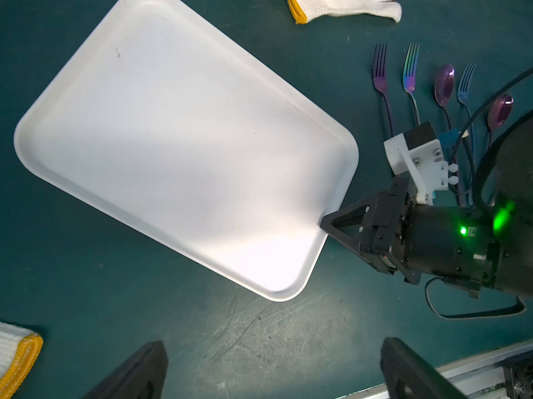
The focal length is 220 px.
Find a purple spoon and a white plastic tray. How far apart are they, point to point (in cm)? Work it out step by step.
Purple spoon: pixel (443, 87), depth ~ 33.8 cm
White plastic tray: pixel (163, 128), depth ~ 23.6 cm
Difference across the image ~ 38.4 cm
Depth difference = 33.8 - 23.6 = 10.2 cm
Straight-line distance = sqrt(difference across the image**2 + depth difference**2) = sqrt(38.4**2 + 10.2**2) = 39.7 cm
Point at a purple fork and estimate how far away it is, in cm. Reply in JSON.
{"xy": [379, 76], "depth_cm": 31.7}
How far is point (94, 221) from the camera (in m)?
0.214
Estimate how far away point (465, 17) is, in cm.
37.5
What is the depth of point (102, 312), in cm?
21.1
